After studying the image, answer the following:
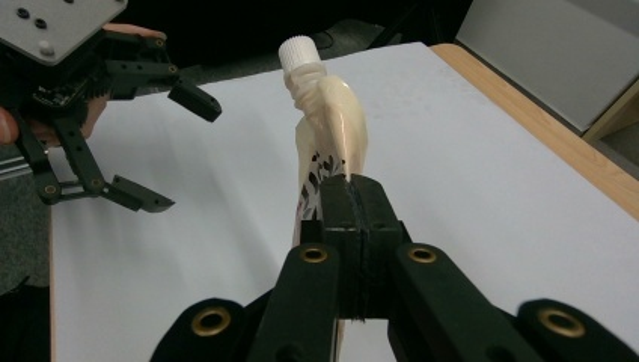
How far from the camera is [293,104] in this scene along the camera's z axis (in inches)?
15.49

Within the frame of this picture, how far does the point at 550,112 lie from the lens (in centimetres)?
132.7

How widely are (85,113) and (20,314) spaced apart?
0.814 feet

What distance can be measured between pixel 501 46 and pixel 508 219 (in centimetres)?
140.5

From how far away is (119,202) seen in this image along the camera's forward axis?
8.34 inches

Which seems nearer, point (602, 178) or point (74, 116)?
point (74, 116)

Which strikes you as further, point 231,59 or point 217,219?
point 231,59

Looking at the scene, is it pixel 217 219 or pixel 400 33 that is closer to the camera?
pixel 217 219

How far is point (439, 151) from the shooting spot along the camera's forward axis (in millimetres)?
362

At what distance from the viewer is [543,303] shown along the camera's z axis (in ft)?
0.190

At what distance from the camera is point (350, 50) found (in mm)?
1619

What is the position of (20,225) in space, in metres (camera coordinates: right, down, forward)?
(-0.886, 0.133, 0.965)

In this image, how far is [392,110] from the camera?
15.71 inches

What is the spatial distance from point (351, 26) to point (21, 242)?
5.485 feet

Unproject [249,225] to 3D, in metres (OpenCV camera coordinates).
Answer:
(-0.061, 0.039, 0.287)

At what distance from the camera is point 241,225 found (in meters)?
0.287

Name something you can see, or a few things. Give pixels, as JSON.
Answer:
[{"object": "spouted pouch", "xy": [332, 128]}]

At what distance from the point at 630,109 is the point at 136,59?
1.605 m
